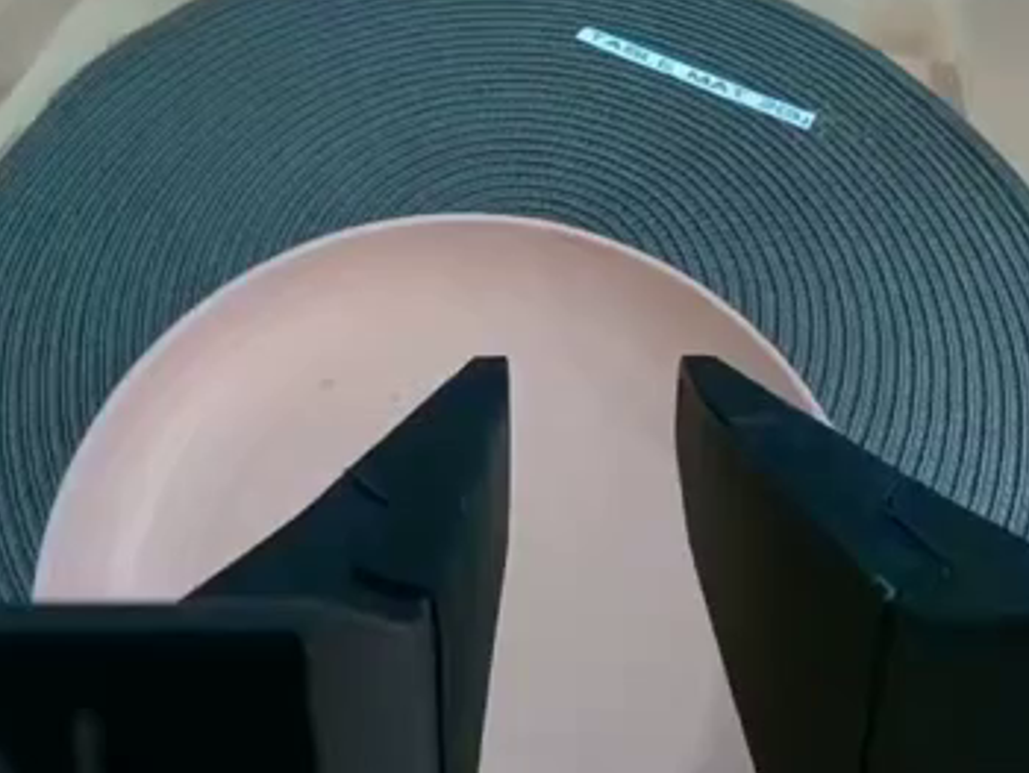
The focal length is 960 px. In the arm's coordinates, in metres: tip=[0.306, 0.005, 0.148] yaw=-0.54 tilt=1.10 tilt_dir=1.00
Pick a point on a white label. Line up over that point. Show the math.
White label: at (698, 74)
Going straight down, the gripper lands at: (539, 757)
Error right in the image ≈ 0.062 m
Error up in the image ≈ 0.242 m
Image right, in the arm's axes = (cos(yaw), sin(yaw)) = (cos(-0.54), sin(-0.54)) = (0.858, -0.514)
Image up, in the arm's axes = (-sin(yaw), cos(yaw)) = (0.514, 0.858)
Move = error right · image right + error up · image up = 0.062 · (0.858, -0.514) + 0.242 · (0.514, 0.858) = (0.178, 0.176) m
New position = tip + move = (0.306, 0.005) + (0.178, 0.176) = (0.484, 0.181) m
Length of the move = √(0.178² + 0.176²) = 0.250 m
Lined up already (within 0.02 m)? 0.250 ≥ 0.02, so no
